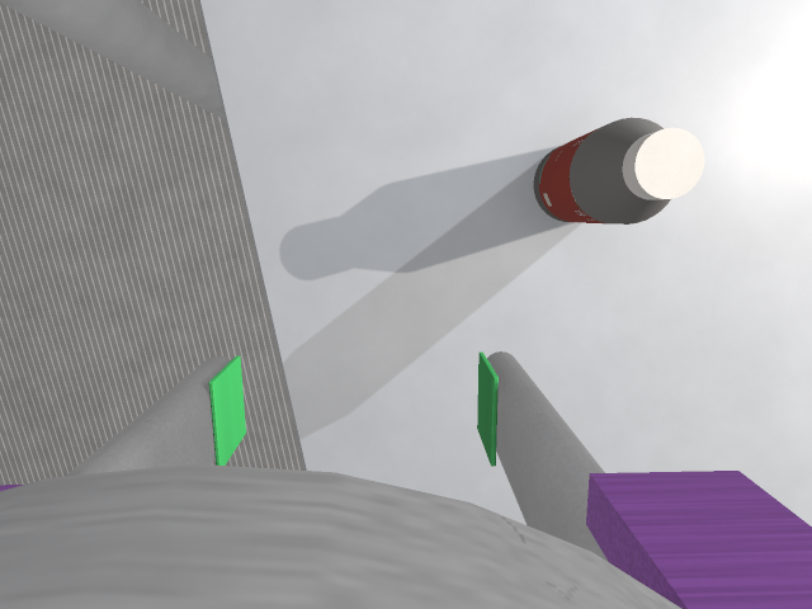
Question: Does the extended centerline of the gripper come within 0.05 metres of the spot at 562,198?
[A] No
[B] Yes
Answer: A

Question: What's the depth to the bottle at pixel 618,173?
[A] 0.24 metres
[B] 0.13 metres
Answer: A

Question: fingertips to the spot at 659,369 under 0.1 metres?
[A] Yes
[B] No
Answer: B

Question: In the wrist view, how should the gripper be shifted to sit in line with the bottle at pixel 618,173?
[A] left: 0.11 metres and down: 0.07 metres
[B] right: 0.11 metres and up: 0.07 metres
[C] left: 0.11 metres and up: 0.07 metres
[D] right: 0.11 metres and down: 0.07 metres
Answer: B

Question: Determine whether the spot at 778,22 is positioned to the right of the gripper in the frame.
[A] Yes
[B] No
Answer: A

